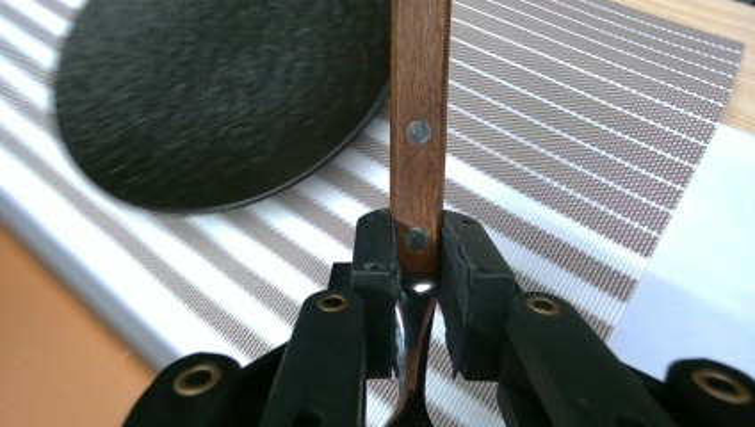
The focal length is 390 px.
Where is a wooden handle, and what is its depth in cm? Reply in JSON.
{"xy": [421, 22], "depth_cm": 8.0}
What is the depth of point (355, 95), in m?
0.196
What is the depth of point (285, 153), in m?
0.193
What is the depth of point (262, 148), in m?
0.201
